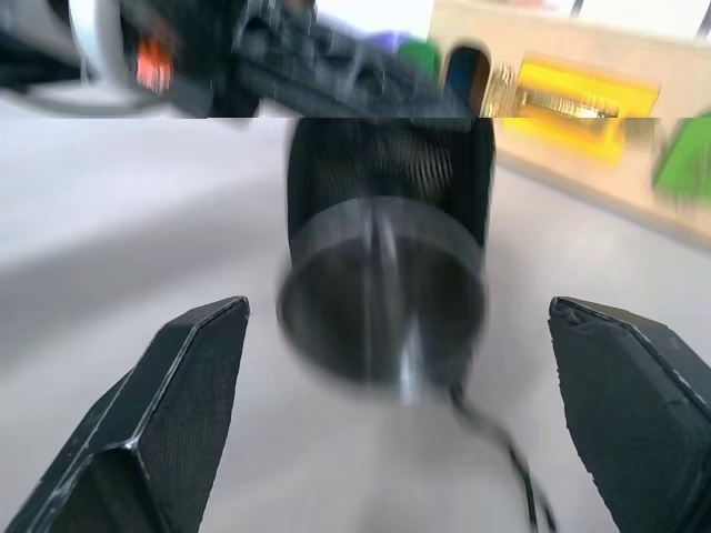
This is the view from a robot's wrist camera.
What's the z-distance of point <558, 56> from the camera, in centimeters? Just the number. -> 31.9
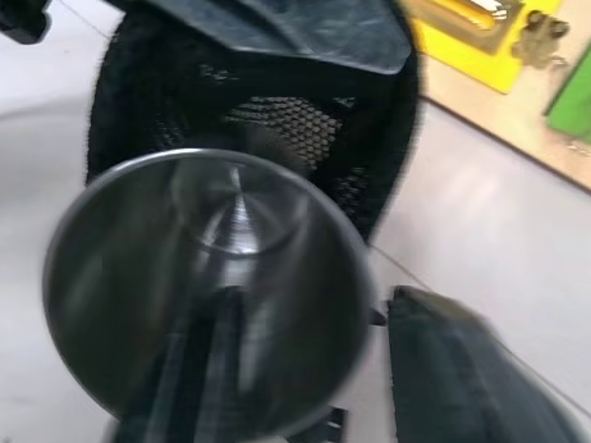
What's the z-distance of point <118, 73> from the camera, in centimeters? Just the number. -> 10.9
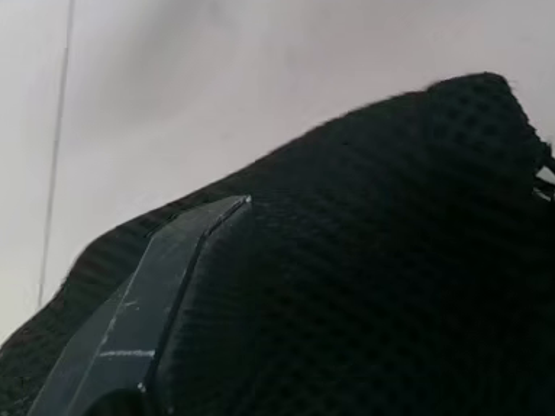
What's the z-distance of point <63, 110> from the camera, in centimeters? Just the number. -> 25.3
